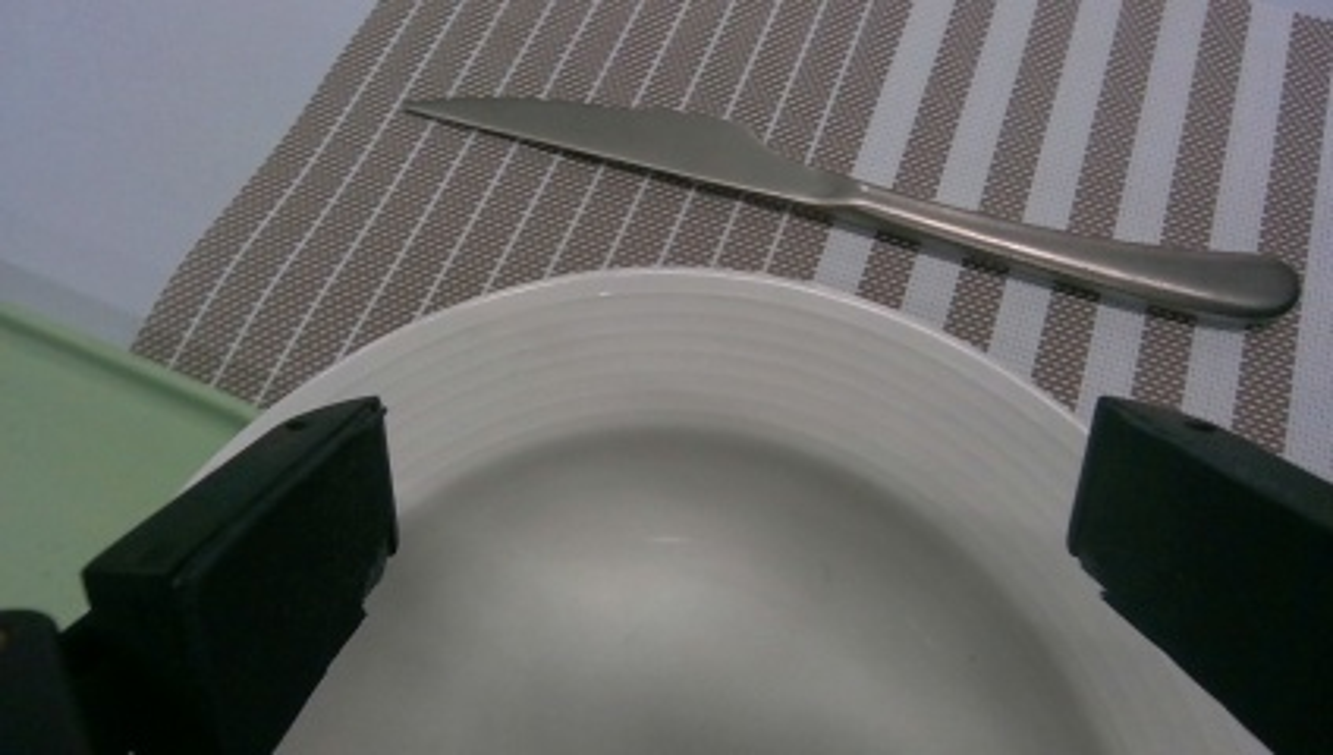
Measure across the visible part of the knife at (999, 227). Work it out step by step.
Real size ≈ 21.4 cm
Opposite edges: (477, 97), (1294, 301)
Apparent size = √((1294 − 477)² + (301 − 97)²) = 842 px
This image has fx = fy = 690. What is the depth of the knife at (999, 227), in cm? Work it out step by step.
Depth = focal length × real size / apparent size = 690 × 21.4 / 842 = 17.5 cm
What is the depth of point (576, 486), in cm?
13.7
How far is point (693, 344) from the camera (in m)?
0.133
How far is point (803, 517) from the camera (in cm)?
13.5
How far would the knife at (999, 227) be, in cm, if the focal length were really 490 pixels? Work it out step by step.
Depth = focal length × real size / apparent size = 490 × 21.4 / 842 = 12.5 cm
